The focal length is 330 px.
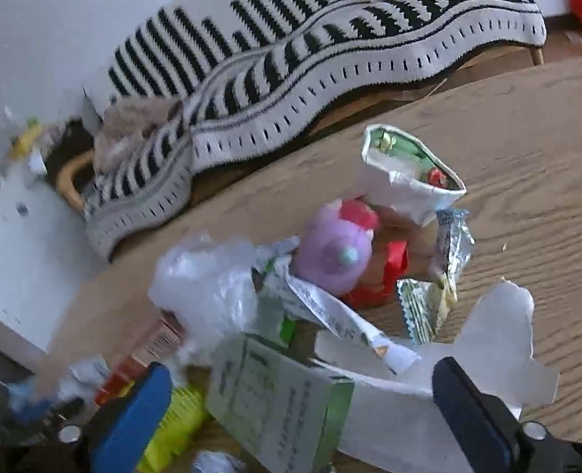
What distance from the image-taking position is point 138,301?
375mm

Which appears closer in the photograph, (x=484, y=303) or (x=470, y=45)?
(x=484, y=303)

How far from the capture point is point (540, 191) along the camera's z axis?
174 millimetres

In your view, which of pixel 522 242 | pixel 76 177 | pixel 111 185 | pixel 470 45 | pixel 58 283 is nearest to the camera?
pixel 522 242

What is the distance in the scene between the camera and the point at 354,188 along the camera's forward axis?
28.5 cm

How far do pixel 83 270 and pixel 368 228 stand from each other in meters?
1.687

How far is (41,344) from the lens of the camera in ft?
3.375

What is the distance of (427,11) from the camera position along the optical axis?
2.047 feet

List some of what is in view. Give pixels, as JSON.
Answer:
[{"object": "green box", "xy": [285, 415]}]

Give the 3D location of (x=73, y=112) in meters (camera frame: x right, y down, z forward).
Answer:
(-1.183, -0.717, 1.402)

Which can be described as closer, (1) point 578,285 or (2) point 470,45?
(1) point 578,285

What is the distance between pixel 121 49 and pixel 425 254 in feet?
5.189

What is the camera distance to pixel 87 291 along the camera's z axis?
0.539 m

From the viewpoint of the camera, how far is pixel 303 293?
17.1cm

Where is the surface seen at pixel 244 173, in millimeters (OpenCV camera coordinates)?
(-125, -172, 874)

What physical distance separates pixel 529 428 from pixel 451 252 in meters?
0.116

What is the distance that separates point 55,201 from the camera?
1.398 m

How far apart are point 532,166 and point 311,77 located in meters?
0.664
